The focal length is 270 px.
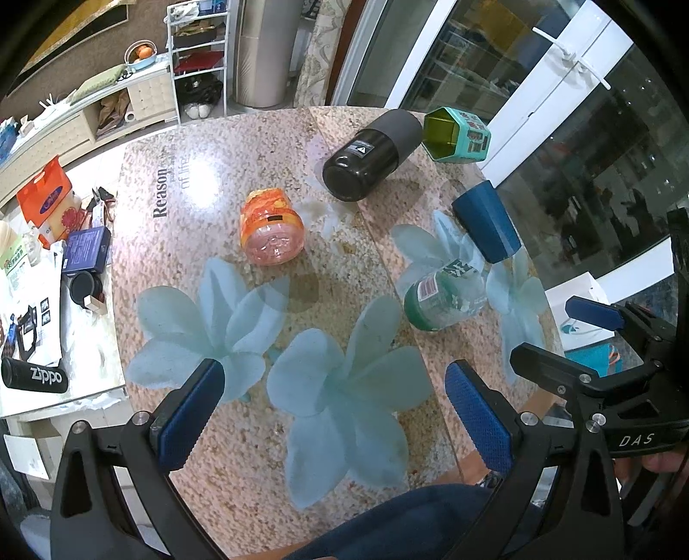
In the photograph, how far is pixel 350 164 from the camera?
27.9 cm

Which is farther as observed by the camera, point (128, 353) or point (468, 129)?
point (468, 129)

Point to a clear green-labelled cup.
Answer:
(443, 297)

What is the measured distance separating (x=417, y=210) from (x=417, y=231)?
0.04m

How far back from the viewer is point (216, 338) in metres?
0.24

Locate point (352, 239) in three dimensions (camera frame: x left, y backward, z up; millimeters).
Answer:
(-17, -320, 58)

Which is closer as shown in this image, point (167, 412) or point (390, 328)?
point (167, 412)

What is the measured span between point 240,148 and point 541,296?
0.57 metres

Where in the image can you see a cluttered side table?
(92, 350)

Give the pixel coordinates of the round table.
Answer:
[266, 143]

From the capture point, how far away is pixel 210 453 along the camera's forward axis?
20.1cm

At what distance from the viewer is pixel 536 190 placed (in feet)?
2.57

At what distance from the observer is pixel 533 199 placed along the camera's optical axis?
2.655 ft

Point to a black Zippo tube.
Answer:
(35, 374)

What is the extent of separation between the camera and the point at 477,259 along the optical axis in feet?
1.21

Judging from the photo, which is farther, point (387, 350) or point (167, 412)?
point (387, 350)

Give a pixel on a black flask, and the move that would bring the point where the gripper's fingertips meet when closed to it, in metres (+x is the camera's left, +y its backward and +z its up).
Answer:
[369, 154], offset (-0.036, -0.155, 0.192)

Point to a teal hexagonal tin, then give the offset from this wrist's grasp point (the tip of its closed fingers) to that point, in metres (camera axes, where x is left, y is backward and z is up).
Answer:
[457,136], offset (-0.192, -0.217, 0.279)

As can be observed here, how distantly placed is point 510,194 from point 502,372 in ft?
2.74

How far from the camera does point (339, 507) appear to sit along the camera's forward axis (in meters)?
0.21

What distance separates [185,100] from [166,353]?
5.453 feet

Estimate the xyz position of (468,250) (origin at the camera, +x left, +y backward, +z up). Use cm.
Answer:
(-19.8, -36.9, 5.6)

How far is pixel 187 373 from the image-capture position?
22.2cm
